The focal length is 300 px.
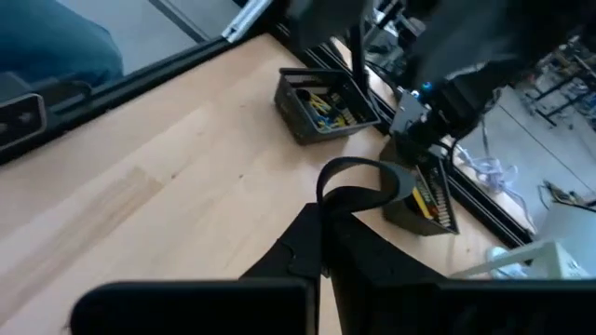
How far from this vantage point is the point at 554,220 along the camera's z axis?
0.472 metres

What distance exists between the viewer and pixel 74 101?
288mm

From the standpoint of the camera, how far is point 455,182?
61.1 centimetres

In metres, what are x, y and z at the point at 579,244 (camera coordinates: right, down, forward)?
(0.410, 0.112, 0.436)

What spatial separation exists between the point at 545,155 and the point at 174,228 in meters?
5.316

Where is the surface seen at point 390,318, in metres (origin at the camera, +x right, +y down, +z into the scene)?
(0.016, 0.026, 0.052)

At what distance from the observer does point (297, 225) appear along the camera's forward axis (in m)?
0.085

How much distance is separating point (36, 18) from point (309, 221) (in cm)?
70.1

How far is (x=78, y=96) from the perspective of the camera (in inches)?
11.57

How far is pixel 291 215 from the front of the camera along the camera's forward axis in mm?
363

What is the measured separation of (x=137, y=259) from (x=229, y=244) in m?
0.083

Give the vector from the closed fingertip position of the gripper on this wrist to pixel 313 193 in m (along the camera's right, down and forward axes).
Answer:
(0.011, 0.016, 0.292)

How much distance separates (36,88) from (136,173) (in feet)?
0.328

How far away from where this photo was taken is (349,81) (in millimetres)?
516

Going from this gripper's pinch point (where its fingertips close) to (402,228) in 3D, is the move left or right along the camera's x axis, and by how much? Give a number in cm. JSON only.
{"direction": "right", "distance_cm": 15.1}

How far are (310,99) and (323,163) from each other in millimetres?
110

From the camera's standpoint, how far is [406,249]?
0.440 m

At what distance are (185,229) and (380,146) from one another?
0.383m

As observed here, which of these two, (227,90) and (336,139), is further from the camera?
(336,139)

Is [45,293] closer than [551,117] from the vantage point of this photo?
Yes

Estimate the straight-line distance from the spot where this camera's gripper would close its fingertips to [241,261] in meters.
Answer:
0.214

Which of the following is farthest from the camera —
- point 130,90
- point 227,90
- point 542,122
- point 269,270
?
point 542,122

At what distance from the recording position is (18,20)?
0.515 metres

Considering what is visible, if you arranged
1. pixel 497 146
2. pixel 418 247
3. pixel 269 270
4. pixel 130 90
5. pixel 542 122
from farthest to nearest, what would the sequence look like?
pixel 542 122
pixel 497 146
pixel 418 247
pixel 130 90
pixel 269 270

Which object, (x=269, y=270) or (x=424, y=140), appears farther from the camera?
(x=424, y=140)

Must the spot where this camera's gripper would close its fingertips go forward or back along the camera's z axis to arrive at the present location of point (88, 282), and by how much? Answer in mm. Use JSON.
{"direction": "forward", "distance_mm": 117}

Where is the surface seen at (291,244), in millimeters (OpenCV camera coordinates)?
(-1, 19, 73)
